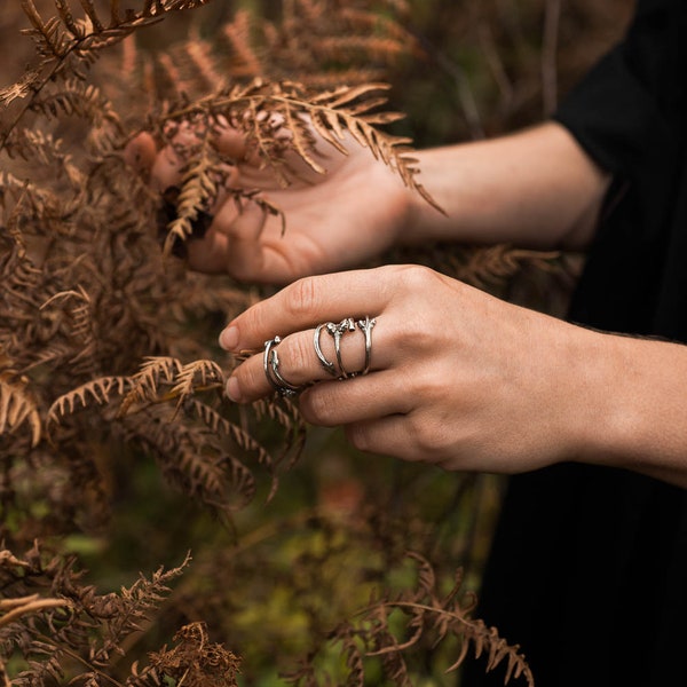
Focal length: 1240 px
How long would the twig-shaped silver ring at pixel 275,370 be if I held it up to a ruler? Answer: 24mm.
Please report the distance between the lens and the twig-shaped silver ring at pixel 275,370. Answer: 497mm.
